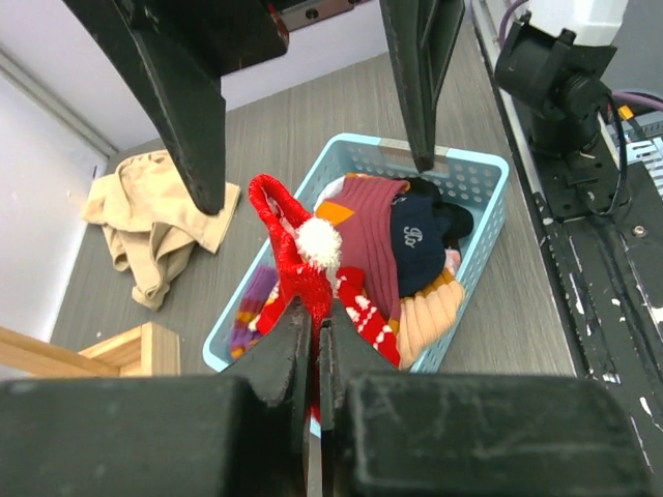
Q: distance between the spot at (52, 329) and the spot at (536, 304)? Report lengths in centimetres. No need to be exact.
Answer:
70
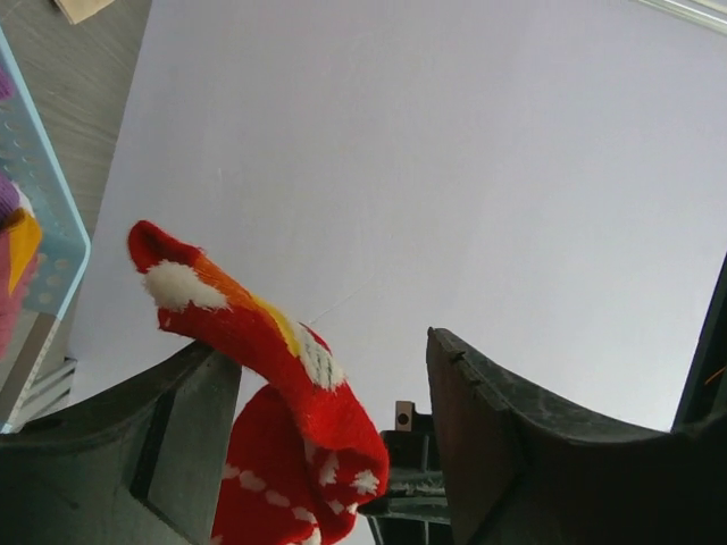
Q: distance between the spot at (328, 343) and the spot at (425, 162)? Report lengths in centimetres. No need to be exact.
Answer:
29
